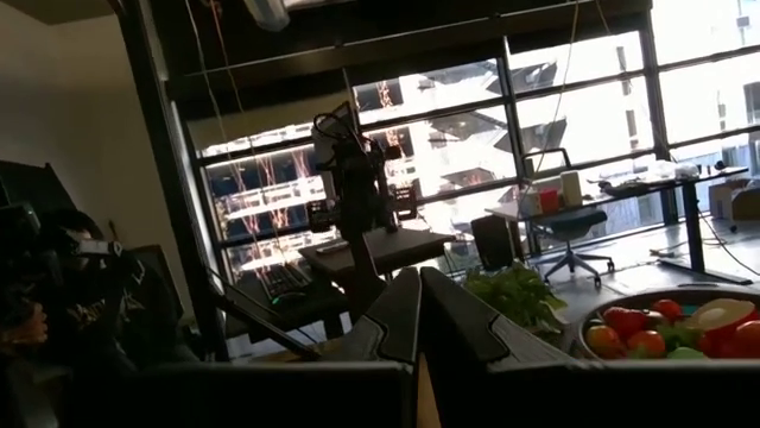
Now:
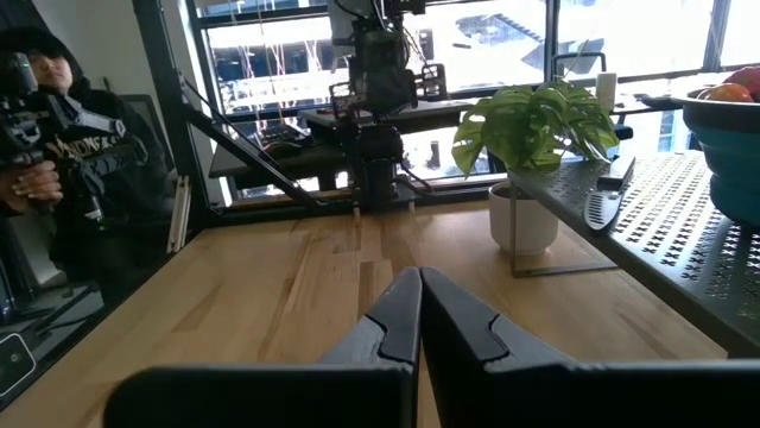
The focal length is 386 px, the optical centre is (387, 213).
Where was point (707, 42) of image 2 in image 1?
[652, 130]
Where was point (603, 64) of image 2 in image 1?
[566, 157]
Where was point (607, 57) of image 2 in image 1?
[568, 151]
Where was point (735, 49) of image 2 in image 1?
[678, 133]
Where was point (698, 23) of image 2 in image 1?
[640, 116]
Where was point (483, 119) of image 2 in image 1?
hidden
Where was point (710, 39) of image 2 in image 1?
[654, 128]
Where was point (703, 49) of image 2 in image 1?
[651, 136]
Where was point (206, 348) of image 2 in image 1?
out of view
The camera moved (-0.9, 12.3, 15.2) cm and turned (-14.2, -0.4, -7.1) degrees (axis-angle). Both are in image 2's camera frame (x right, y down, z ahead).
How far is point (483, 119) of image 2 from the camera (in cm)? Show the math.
Same point in image 1: hidden, so can't triangulate
Depth ≈ 46.5 cm
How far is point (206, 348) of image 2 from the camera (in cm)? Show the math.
Same point in image 1: out of view, so can't triangulate
Depth ≈ 41.5 cm
